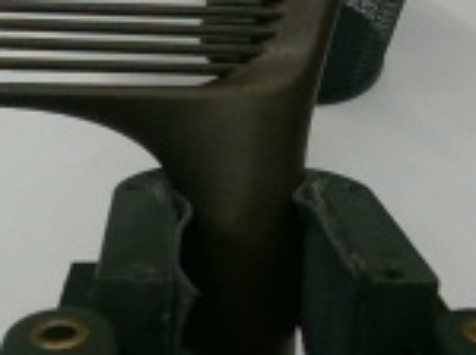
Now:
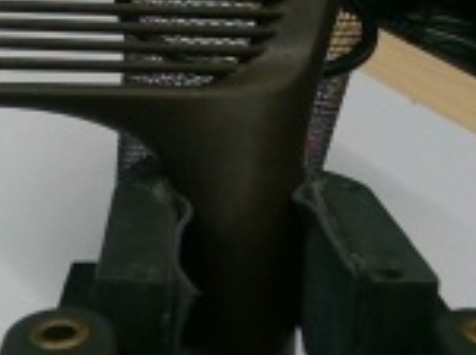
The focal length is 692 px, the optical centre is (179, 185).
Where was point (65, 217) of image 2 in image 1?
hidden
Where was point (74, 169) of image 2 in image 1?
hidden
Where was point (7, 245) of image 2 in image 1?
hidden
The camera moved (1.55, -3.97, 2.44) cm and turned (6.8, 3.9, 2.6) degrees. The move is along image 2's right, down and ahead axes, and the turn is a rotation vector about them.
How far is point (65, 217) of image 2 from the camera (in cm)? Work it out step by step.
In image 1: hidden, so can't triangulate
Depth by eye ~ 28.9 cm
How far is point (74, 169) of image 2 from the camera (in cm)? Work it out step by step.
In image 1: hidden, so can't triangulate
Depth by eye ~ 31.2 cm
